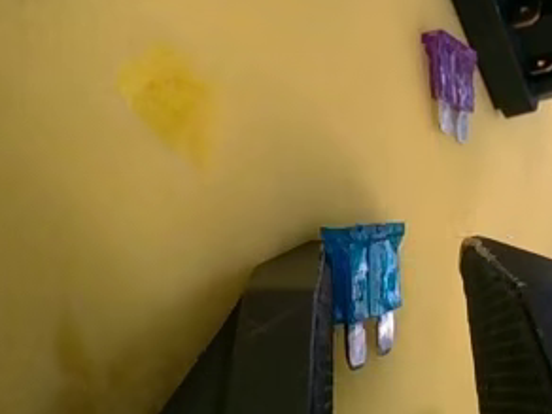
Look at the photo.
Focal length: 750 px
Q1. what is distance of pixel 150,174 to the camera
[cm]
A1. The depth is 8.0 cm.

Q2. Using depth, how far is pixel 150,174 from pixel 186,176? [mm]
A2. I get 5 mm.

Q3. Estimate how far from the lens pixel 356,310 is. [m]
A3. Around 0.097 m.

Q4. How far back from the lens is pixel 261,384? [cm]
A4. Maybe 6.6 cm.

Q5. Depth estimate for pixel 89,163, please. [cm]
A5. Looks like 7.4 cm.

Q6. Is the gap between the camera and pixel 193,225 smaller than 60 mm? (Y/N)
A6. N

